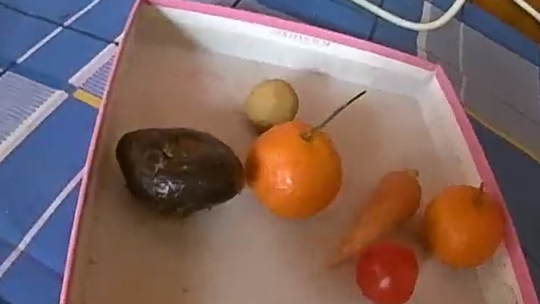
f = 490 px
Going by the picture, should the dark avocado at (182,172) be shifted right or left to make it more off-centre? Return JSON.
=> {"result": "left"}
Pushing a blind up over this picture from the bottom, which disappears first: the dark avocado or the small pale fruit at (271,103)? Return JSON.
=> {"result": "the dark avocado"}
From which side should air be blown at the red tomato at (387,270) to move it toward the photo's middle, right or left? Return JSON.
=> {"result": "right"}
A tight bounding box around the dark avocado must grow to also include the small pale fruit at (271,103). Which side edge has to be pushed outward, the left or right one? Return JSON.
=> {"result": "right"}
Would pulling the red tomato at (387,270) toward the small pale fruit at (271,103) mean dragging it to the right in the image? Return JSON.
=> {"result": "no"}
